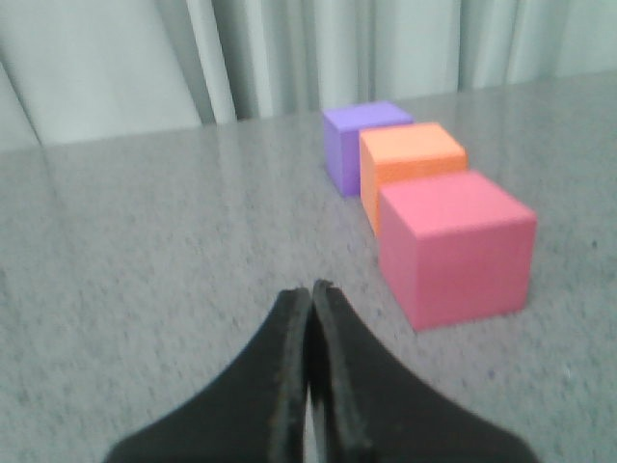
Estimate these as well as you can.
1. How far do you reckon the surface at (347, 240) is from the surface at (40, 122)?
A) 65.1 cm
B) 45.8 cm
B
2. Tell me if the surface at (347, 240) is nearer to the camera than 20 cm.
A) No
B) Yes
A
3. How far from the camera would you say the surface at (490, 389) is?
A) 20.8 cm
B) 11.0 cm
A
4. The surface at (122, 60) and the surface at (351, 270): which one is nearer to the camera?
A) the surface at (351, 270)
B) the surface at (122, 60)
A
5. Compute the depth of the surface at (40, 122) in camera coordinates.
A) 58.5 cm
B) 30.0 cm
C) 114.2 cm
A
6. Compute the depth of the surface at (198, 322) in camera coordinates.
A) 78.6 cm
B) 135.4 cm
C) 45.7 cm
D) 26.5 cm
D
